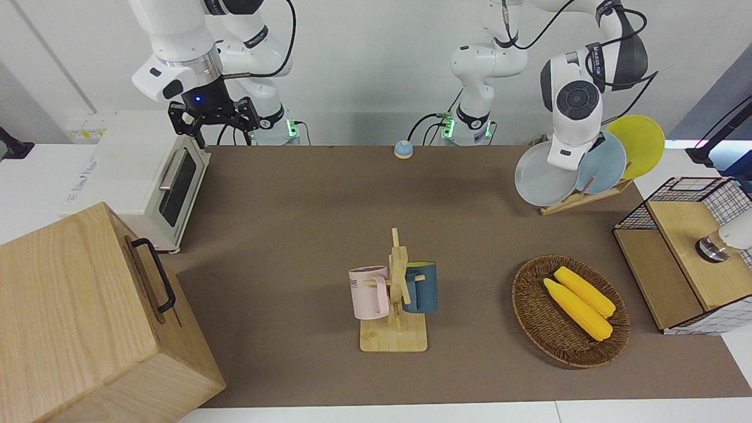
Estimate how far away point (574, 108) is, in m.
0.66
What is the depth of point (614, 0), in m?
0.70
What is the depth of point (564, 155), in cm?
79.2
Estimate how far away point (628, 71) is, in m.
0.67
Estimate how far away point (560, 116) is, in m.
0.69
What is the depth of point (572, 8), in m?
0.78
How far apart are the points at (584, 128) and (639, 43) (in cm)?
17.2
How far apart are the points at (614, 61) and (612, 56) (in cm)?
1.2
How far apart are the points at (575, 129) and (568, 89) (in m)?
0.08
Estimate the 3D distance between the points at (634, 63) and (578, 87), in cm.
11.1
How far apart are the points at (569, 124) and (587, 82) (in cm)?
7.7
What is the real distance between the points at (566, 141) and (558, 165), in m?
0.06
